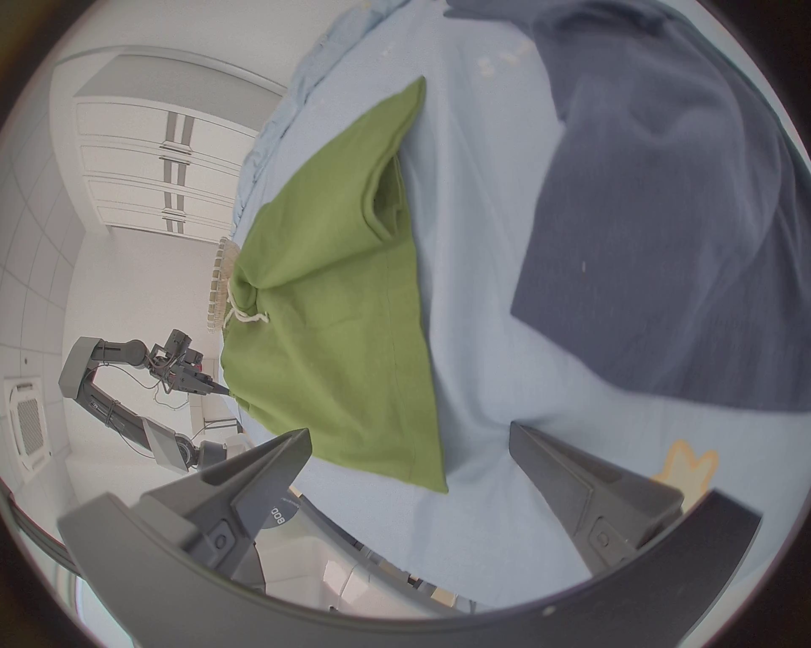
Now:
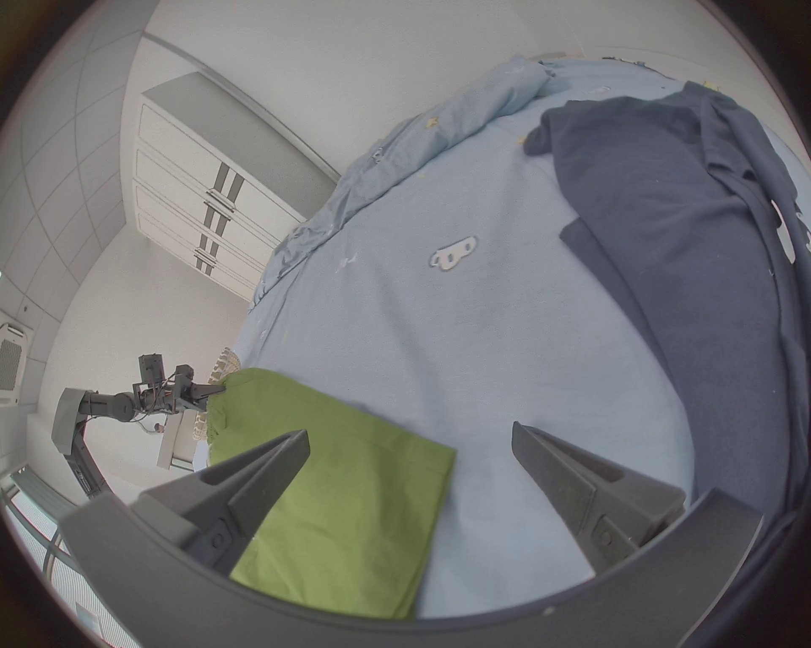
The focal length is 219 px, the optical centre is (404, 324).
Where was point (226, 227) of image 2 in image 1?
[187, 173]
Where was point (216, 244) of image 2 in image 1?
[181, 196]
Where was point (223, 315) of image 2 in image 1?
[208, 267]
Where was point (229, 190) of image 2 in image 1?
[182, 134]
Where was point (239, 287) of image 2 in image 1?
[215, 232]
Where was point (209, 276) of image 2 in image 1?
[183, 234]
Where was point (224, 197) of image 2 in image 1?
[178, 144]
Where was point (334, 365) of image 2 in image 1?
[320, 138]
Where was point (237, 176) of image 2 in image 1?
[187, 118]
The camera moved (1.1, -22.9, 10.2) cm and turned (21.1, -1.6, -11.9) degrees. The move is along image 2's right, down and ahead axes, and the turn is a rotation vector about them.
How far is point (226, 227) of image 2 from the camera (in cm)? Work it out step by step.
In image 1: (187, 173)
Lens distortion: too large to triangulate
Depth ≈ 125.1 cm
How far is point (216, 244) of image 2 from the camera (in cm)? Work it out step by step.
In image 1: (181, 196)
Lens distortion: too large to triangulate
Depth ≈ 140.3 cm
